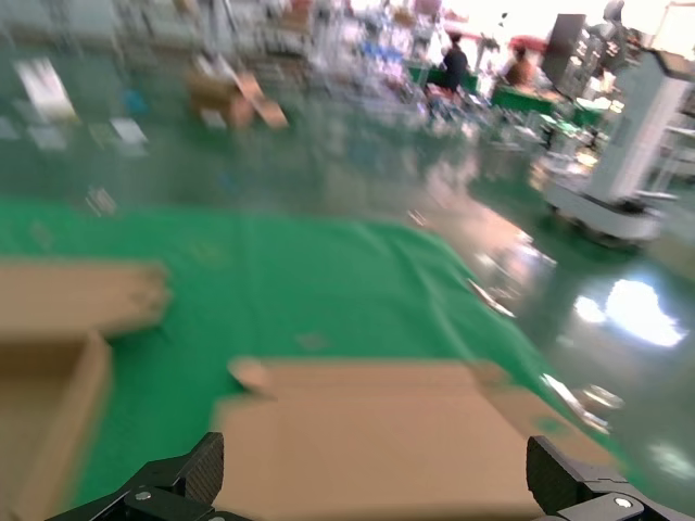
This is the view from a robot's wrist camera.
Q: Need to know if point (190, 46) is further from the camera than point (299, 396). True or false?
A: True.
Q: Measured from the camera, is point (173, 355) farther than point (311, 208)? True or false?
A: False.
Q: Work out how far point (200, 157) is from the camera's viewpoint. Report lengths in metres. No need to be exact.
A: 3.3
